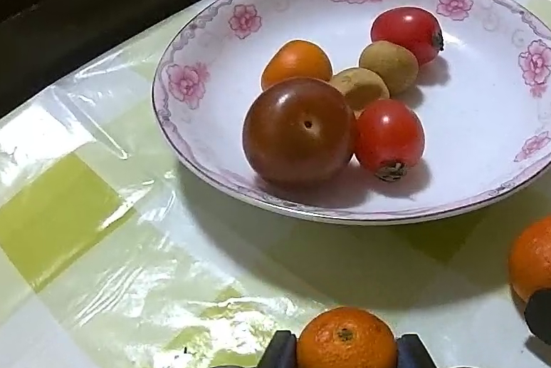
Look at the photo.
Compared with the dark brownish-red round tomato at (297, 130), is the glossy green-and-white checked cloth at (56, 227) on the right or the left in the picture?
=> left
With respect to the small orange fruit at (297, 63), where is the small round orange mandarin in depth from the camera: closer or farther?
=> closer
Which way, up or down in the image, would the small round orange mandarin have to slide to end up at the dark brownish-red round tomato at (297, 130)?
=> up
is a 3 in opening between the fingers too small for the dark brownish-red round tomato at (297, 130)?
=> no
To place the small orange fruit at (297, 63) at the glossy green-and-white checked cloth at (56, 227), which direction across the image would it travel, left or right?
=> left
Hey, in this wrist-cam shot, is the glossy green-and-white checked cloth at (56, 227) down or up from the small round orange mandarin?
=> up
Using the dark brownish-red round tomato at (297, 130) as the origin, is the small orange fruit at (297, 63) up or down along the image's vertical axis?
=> up
